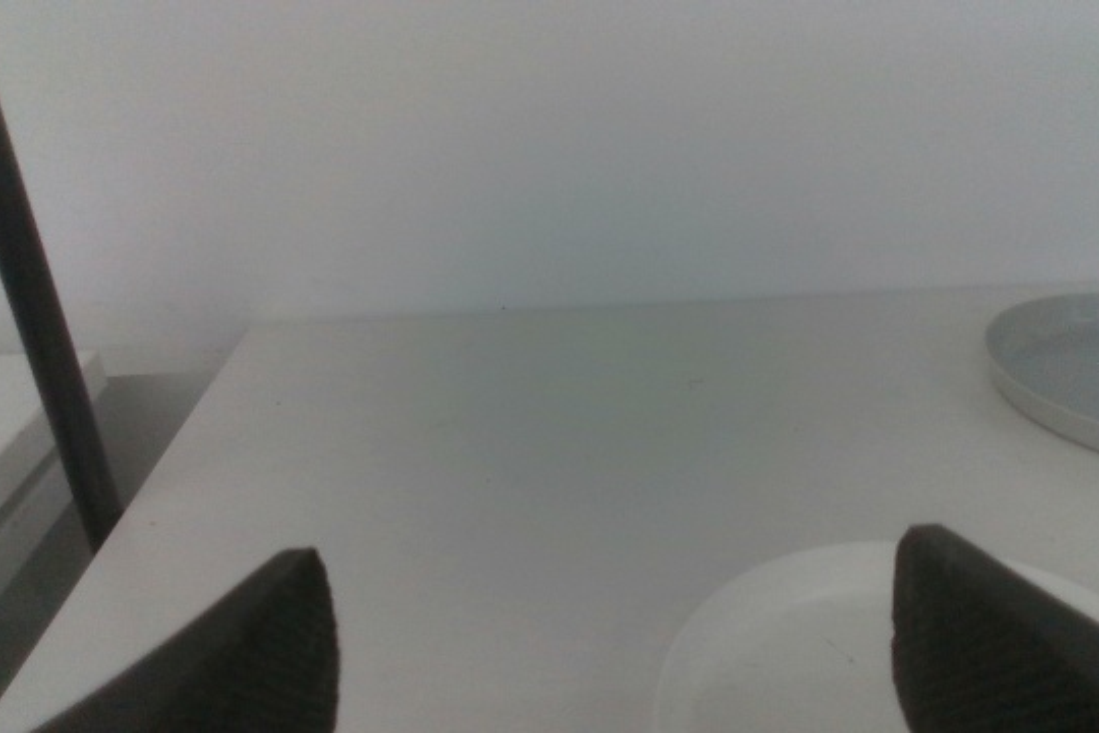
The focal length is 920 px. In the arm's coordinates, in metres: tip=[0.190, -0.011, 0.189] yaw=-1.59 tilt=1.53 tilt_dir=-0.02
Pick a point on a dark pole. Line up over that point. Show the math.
Dark pole: pixel (25, 265)
Going straight down, the gripper lands: below the image
Error right in the image ≈ -0.240 m
Error up in the image ≈ 0.279 m
Image right, in the arm's axes = (cos(yaw), sin(yaw)) = (cos(-1.59), sin(-1.59)) = (-0.019, -1.000)
Image up, in the arm's axes = (-sin(yaw), cos(yaw)) = (1.000, -0.019)
Move = error right × image right + error up × image up = -0.240 × (-0.019, -1.000) + 0.279 × (1.000, -0.019) = (0.284, 0.235) m
New position = tip + move = (0.190, -0.011) + (0.284, 0.235) = (0.474, 0.224) m
Distance to move = √(0.284² + 0.235²) = 0.369 m
Lined up already (within 0.02 m)? 0.369 ≥ 0.02, so no
